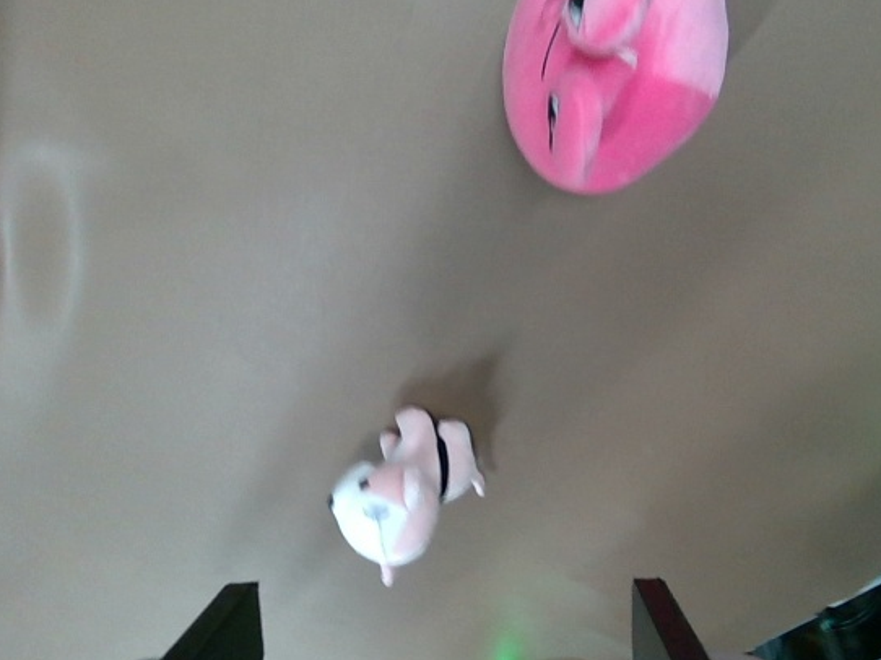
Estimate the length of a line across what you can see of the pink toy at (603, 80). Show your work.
Real span ≈ 14.9 cm
Edges: (504, 80), (722, 80)
Span in pixels = 722 - 504 = 218 px
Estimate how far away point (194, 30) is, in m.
0.51
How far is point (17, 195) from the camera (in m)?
0.62
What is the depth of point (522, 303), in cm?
64.6
